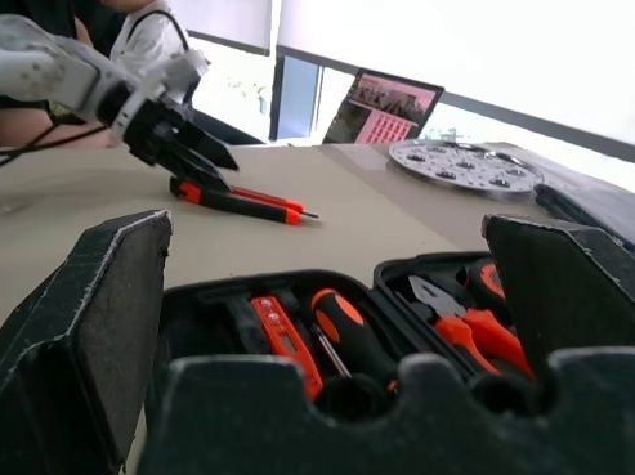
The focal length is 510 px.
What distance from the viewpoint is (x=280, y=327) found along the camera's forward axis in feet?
0.975

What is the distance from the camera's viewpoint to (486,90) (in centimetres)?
95.8

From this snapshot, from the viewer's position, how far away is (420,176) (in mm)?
678

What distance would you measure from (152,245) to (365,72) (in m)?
1.079

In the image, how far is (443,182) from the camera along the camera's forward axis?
0.647 metres

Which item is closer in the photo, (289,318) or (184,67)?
(289,318)

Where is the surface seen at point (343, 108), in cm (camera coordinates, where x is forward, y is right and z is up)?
(115.8, 5.8, 29.9)

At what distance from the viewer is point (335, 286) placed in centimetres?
34.6

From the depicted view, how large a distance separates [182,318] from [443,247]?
0.914ft

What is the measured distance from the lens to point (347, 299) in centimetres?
34.1

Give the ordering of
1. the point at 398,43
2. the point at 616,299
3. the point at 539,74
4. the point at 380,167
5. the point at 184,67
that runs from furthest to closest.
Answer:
1. the point at 398,43
2. the point at 539,74
3. the point at 380,167
4. the point at 184,67
5. the point at 616,299

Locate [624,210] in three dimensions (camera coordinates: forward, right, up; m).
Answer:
(0.596, 0.353, 0.032)

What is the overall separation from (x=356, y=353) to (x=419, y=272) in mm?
117

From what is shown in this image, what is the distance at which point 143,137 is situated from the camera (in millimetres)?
437

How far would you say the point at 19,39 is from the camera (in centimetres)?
39.6

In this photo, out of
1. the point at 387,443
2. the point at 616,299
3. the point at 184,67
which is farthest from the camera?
the point at 184,67

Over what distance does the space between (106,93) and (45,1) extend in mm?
532

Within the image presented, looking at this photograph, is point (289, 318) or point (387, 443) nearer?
point (387, 443)

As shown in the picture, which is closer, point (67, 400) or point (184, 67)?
point (67, 400)

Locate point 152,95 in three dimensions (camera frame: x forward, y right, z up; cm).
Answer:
(43.3, -14.5, 12.5)

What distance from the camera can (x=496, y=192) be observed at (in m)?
0.638
